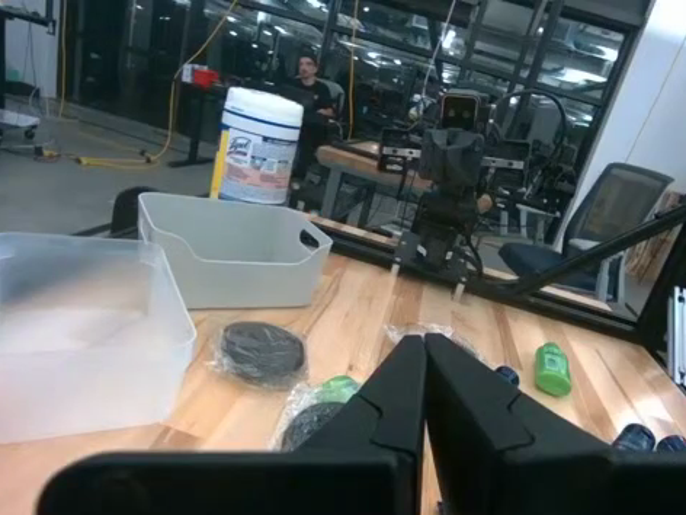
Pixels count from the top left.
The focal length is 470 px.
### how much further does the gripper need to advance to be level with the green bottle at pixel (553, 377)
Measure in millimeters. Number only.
342

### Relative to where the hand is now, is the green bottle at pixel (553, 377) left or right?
right

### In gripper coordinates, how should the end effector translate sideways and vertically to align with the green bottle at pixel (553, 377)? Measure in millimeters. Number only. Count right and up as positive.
[172, -231]

